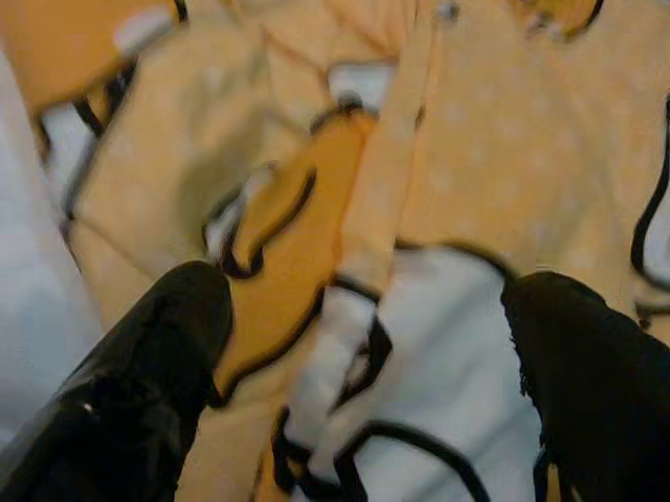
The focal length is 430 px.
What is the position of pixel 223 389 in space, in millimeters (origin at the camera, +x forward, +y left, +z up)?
(157, 40, -53)

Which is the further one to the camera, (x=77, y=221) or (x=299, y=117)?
(x=299, y=117)

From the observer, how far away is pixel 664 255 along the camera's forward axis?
21.3cm

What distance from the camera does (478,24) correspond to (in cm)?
26.2

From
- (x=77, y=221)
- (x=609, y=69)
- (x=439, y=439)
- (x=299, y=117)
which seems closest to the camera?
(x=439, y=439)

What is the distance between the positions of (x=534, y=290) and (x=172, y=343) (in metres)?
0.077

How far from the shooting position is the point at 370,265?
0.524 ft

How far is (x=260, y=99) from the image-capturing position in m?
0.218

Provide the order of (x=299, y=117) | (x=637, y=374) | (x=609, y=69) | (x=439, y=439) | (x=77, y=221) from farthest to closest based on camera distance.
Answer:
1. (x=609, y=69)
2. (x=299, y=117)
3. (x=77, y=221)
4. (x=439, y=439)
5. (x=637, y=374)

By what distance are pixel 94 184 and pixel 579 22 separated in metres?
0.352

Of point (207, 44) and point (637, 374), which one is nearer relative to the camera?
point (637, 374)

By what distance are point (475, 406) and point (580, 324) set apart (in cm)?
8.6

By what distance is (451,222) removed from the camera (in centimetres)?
17.1

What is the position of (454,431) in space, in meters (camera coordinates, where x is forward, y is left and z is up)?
(0.147, -0.043, -0.064)

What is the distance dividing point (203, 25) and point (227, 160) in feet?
0.320

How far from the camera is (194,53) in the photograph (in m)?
0.215

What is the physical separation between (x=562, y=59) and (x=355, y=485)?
29.8 centimetres

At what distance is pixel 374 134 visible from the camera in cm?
20.4

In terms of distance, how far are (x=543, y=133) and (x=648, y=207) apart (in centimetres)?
7.2

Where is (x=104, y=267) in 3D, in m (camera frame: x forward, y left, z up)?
(0.181, 0.097, -0.009)

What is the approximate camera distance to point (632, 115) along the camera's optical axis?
0.257m

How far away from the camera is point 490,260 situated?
0.539 ft

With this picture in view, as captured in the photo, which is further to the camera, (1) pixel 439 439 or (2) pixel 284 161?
(2) pixel 284 161
